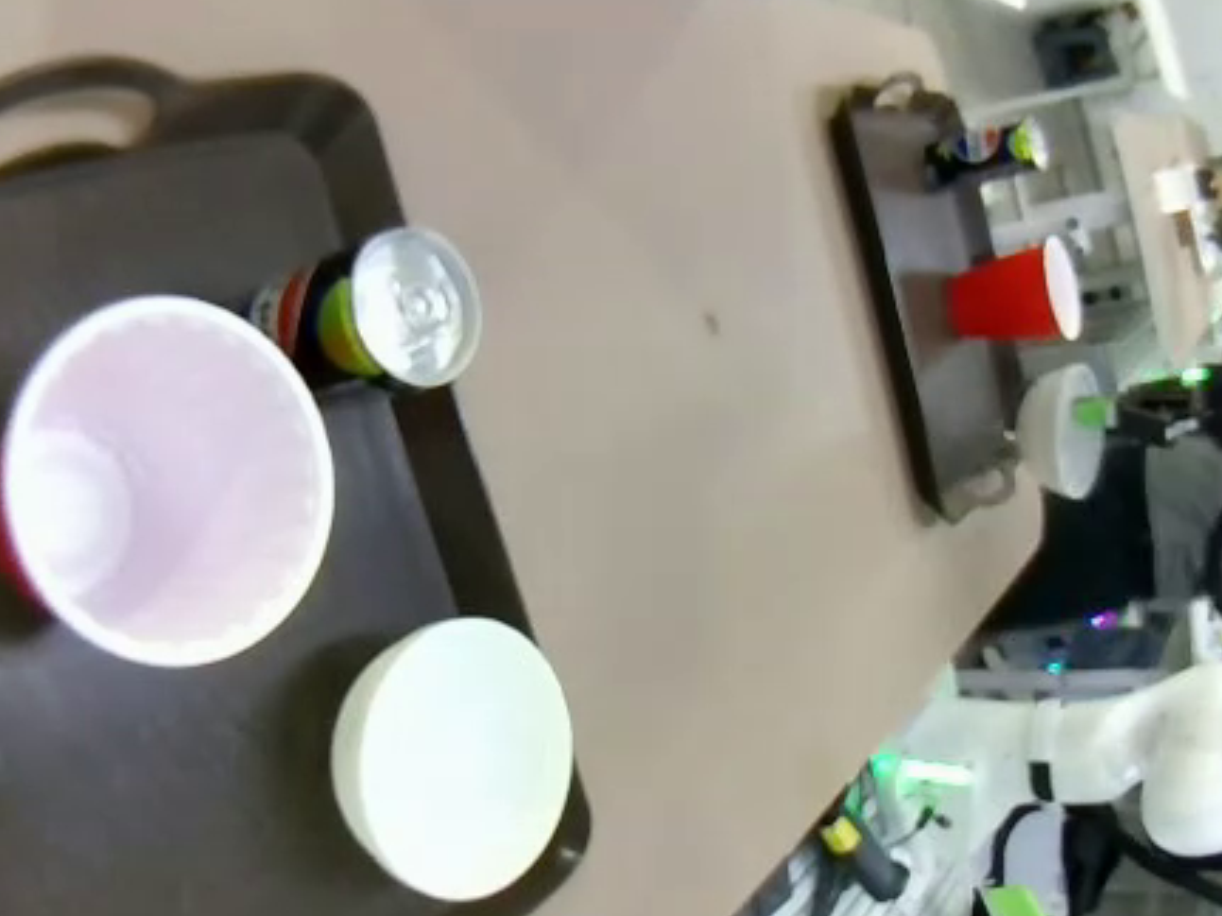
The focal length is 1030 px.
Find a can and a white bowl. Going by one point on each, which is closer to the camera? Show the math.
Can: pixel (982, 151), depth ≈ 91.2 cm
White bowl: pixel (455, 761), depth ≈ 39.2 cm
Depths: 39.2 < 91.2
Answer: white bowl
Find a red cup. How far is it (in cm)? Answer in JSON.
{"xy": [1027, 293], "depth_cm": 88.2}
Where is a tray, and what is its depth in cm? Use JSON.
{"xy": [956, 387], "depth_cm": 95.8}
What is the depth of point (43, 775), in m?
0.308
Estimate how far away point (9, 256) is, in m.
0.307
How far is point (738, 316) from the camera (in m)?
0.669
